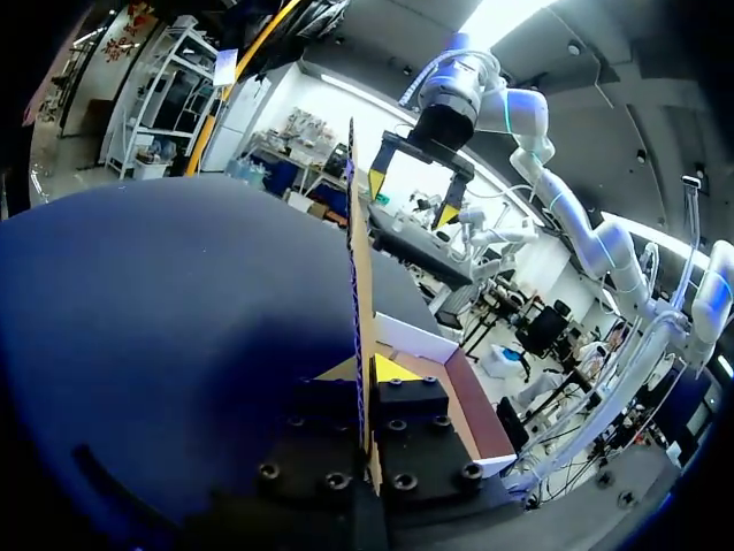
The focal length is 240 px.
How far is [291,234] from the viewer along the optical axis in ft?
1.616

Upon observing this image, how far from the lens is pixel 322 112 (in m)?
4.066

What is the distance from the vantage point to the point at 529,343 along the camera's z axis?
8.876 feet

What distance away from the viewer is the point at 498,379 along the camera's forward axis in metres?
2.218

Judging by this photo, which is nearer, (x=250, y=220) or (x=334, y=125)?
(x=250, y=220)

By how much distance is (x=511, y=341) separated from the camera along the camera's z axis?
3826 mm

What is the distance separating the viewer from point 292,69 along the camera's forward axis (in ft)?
10.839

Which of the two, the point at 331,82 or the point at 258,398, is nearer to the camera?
the point at 258,398

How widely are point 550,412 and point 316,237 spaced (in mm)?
2724

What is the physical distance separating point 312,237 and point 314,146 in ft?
15.013

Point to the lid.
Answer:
(359, 287)

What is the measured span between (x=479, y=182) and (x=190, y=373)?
18.099 ft

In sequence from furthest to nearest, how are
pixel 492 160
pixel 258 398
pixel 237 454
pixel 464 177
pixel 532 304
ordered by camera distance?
pixel 532 304, pixel 492 160, pixel 464 177, pixel 258 398, pixel 237 454

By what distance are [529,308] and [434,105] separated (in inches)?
237.62

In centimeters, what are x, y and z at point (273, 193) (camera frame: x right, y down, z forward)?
(-172.1, -148.8, 404.6)

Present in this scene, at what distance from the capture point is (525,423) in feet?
3.671

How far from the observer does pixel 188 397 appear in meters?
0.115

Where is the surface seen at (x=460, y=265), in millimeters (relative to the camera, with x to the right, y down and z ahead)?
(824, -89, 2029)
